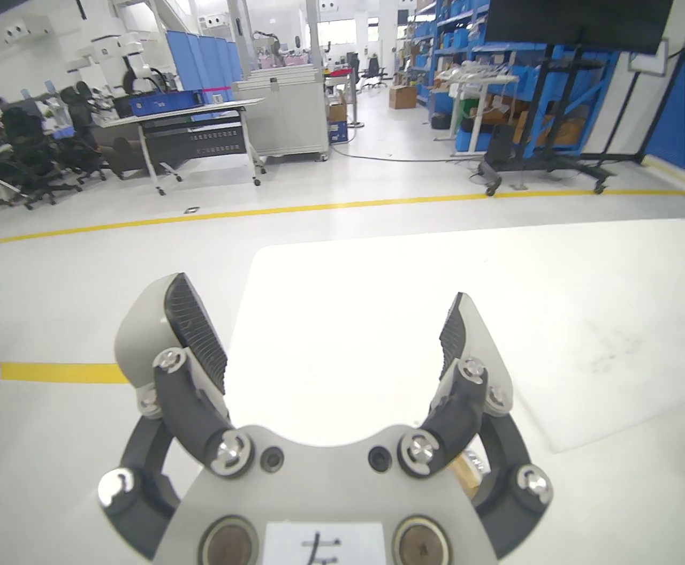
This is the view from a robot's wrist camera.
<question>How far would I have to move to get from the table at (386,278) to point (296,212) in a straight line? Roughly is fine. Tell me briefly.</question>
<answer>About 1.8 m, straight-line.</answer>
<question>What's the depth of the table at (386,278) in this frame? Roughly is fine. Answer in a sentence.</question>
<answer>It's 0.4 m away.</answer>
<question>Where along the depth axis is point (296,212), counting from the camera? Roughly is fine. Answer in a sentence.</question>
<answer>That's 2.1 m.</answer>
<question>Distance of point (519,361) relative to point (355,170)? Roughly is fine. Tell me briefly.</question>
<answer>Around 2.8 m.</answer>
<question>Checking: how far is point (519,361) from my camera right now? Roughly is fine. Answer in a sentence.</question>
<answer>I'd say 0.3 m.</answer>
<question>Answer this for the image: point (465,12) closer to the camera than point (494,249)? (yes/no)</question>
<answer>no</answer>
